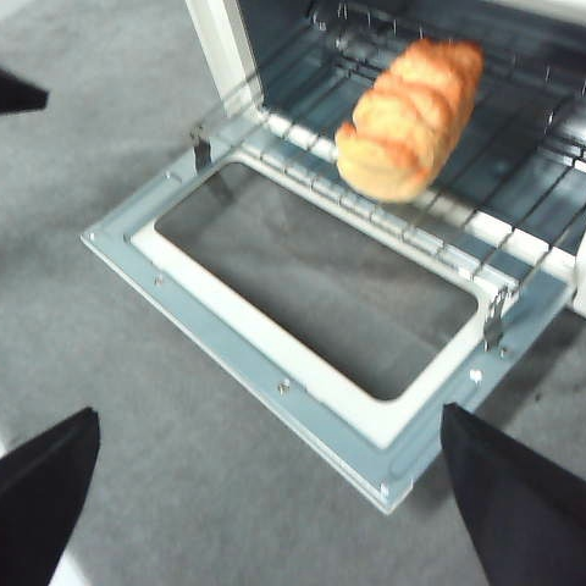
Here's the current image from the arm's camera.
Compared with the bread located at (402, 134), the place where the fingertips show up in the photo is lower.
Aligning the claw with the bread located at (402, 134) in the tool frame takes 0.069 metres to the right and 0.044 metres up.
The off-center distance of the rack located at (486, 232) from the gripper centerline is 0.130 metres to the right.
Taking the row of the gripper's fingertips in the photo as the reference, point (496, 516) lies below it.
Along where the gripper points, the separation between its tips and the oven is 0.239 metres.
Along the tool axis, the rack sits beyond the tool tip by 0.218 metres.
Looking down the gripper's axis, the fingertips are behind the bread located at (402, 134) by 0.197 metres.
